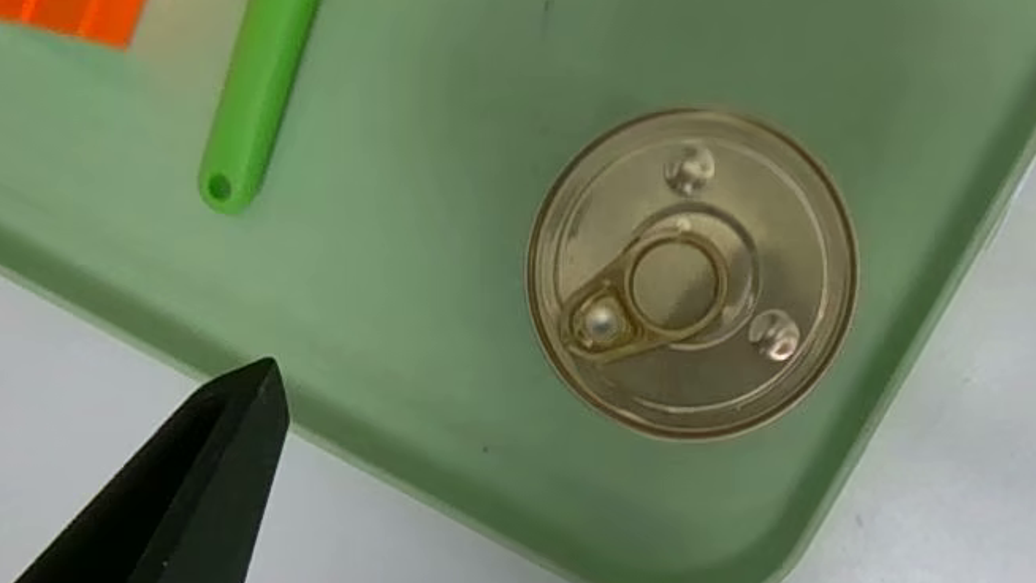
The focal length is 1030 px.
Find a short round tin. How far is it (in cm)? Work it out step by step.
Location: (696, 233)
Edge pixels: (692, 110), (692, 438)
Size in the image = 438 - 110 = 328 px
Actual size ≈ 6.5 cm
Depth = focal length × actual size / size in the image = 1030 × 6.5 / 328 = 20.4 cm
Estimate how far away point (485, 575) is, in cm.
26.6
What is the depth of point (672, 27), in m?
0.23
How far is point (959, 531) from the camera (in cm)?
24.6
